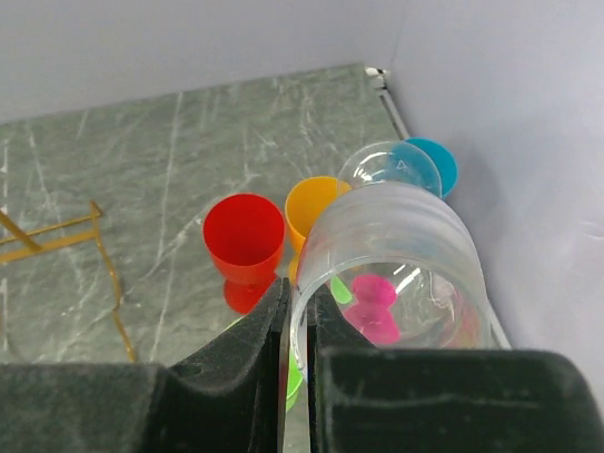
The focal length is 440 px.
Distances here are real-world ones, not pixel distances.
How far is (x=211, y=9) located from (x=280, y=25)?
11.1cm

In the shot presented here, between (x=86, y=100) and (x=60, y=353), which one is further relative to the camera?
(x=86, y=100)

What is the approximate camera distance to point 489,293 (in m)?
0.64

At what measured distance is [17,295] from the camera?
0.57 meters

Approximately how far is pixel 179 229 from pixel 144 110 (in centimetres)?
23.5

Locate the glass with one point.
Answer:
(400, 236)

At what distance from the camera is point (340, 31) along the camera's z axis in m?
0.73

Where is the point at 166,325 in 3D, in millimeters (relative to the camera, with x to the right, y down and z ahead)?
(-173, 127, 562)

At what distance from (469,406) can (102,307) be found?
606 millimetres

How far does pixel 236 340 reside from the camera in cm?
9.3

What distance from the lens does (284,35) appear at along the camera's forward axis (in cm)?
70.8

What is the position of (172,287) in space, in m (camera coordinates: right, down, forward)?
(-0.171, 0.082, 0.586)

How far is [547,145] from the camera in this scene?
1.528 feet

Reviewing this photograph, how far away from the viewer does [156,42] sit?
66.2cm

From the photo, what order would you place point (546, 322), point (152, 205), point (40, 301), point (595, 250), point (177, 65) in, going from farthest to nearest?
1. point (177, 65)
2. point (152, 205)
3. point (40, 301)
4. point (546, 322)
5. point (595, 250)

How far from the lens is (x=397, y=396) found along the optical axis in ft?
0.12

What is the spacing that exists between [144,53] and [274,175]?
0.875 feet

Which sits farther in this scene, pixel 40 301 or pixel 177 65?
pixel 177 65
